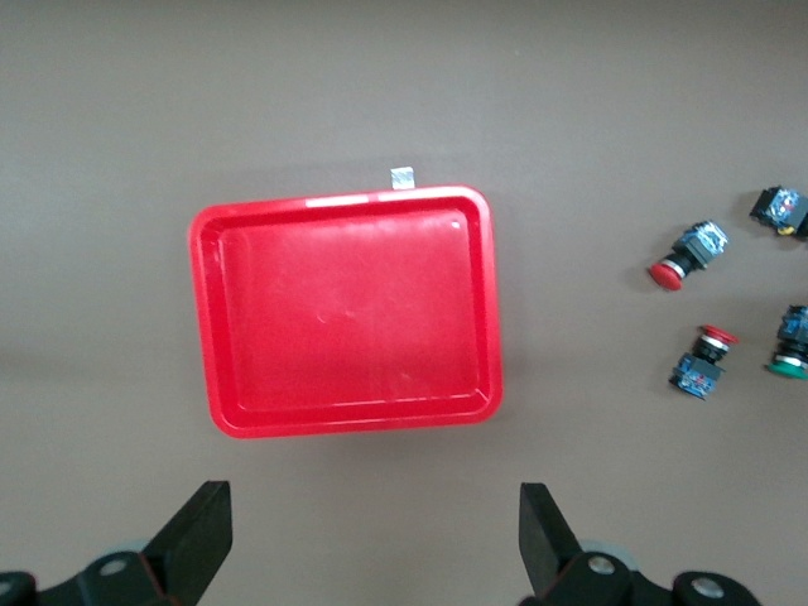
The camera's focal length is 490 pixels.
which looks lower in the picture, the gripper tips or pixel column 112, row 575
pixel column 112, row 575
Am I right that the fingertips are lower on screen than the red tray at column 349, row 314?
yes
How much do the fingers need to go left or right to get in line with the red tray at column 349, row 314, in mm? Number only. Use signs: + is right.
-59
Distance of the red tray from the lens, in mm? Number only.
569
